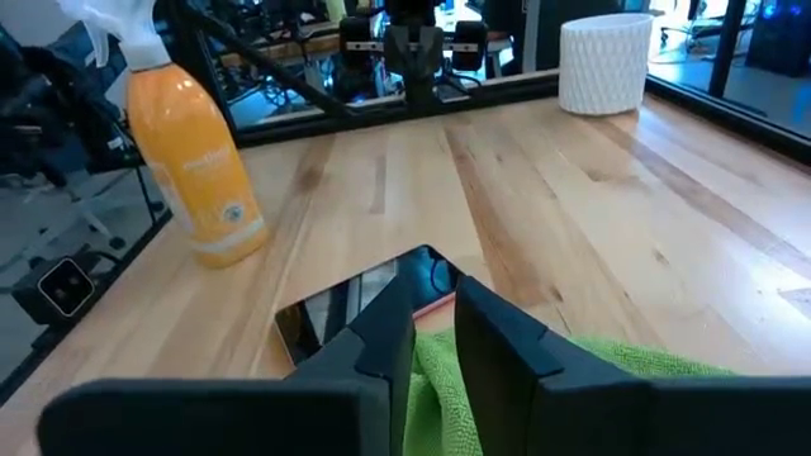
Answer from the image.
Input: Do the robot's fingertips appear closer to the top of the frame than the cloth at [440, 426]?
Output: Yes
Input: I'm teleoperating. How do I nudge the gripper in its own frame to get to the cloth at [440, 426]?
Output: 10 millimetres to the right, 127 millimetres down and 78 millimetres forward
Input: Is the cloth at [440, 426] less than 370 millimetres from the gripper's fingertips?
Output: Yes
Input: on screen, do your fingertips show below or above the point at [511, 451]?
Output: Above
